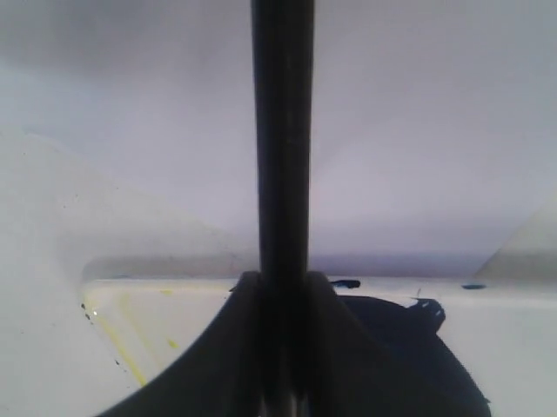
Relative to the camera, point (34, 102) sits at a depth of 18.2 centimetres.
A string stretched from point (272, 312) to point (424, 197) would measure 7.0 centimetres.
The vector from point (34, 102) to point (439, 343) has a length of 19.4 centimetres.
